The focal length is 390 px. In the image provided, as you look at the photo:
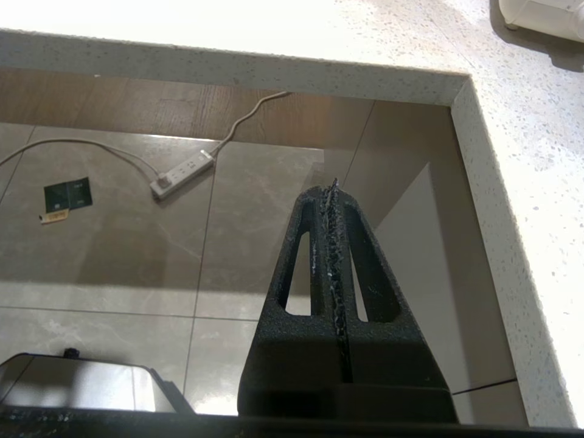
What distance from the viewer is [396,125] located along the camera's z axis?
553 millimetres

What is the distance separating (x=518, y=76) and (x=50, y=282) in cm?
112.8

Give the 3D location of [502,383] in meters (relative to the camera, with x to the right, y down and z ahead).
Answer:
(0.159, 0.124, 0.295)

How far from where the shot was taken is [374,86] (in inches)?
13.17

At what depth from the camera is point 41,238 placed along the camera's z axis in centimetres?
108.9

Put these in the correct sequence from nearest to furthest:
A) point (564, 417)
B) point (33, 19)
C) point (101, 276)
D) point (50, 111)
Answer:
1. point (564, 417)
2. point (33, 19)
3. point (101, 276)
4. point (50, 111)

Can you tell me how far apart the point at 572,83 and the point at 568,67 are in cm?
2.1

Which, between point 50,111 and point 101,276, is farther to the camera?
point 50,111

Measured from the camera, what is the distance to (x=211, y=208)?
120.1cm

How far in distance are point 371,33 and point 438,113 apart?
0.13 m

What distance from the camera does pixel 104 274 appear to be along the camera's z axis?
106.1 centimetres

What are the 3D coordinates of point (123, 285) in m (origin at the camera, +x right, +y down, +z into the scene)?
(-0.457, 0.178, 1.052)

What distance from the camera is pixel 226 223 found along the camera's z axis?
1.18 metres

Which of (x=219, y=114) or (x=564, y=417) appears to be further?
(x=219, y=114)

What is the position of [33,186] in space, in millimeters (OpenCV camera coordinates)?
(-781, -99, 1168)

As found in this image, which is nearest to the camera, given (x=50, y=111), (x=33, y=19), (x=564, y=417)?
(x=564, y=417)

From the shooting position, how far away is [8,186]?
3.802 feet

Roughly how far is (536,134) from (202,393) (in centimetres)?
90.2

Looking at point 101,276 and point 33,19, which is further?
point 101,276

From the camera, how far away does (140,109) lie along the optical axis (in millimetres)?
1377

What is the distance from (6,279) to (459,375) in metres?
1.13

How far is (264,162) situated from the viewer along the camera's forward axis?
1315 mm

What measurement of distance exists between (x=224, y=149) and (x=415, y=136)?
0.94 metres
